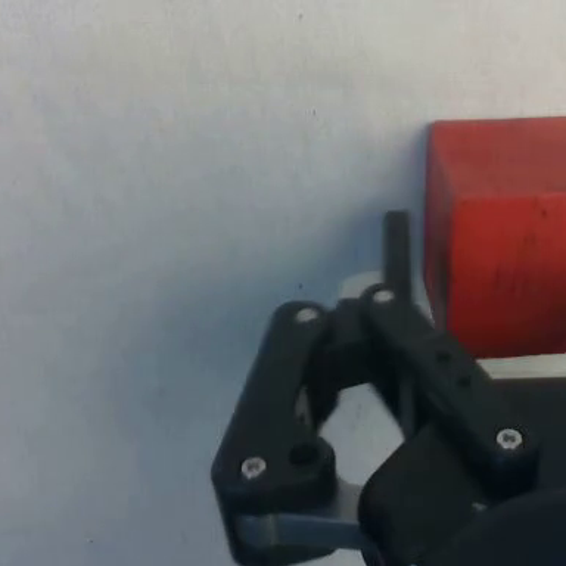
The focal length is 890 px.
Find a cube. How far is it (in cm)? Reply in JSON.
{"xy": [529, 236], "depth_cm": 21.5}
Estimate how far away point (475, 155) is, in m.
0.240
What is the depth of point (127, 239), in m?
0.268
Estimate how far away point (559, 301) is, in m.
0.225
